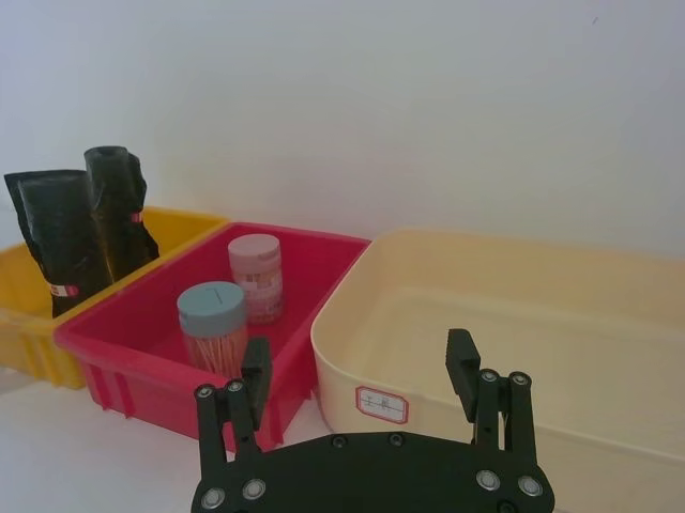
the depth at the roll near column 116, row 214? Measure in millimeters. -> approximately 430 millimeters
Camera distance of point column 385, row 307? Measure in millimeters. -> approximately 450 millimeters
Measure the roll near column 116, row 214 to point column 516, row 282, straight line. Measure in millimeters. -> approximately 421 millimeters
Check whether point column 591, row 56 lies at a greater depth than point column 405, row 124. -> no
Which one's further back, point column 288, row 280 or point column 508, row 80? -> point column 288, row 280
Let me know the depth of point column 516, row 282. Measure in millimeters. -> approximately 440 millimeters
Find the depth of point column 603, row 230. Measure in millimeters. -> approximately 429 millimeters
